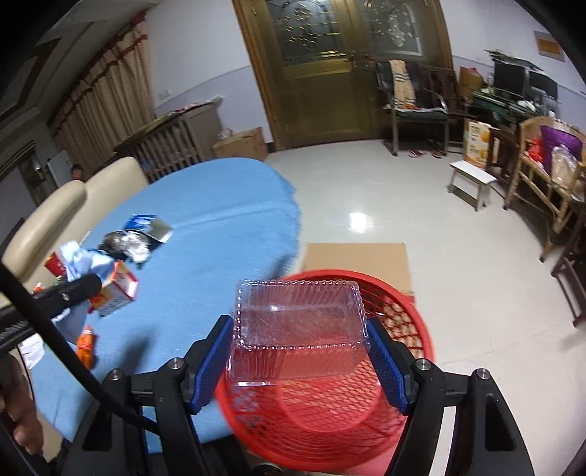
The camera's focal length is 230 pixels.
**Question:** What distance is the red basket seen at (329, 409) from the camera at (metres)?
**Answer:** about 0.27m

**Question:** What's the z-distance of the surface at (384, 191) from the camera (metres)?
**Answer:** about 1.42m

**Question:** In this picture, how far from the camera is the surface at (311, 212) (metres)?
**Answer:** about 1.42m

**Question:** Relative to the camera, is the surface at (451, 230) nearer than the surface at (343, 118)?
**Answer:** yes

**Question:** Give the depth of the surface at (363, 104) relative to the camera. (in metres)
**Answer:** about 1.97m

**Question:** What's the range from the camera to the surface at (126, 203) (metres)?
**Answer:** about 0.66m

